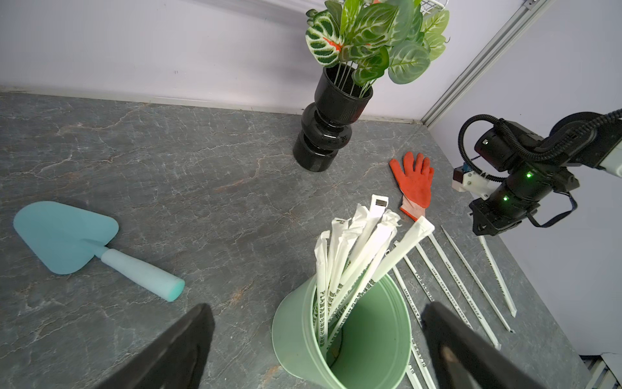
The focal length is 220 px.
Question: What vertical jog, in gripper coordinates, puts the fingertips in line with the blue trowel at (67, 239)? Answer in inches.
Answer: down 3.2 in

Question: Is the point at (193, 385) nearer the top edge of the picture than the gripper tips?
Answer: no

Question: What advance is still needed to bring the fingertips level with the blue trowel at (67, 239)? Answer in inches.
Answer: 6.0 in

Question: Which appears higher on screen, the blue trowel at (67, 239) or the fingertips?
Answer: the blue trowel at (67, 239)

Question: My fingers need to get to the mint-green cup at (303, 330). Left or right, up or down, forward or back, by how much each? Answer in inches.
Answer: left 0.4 in, down 4.1 in, forward 2.4 in

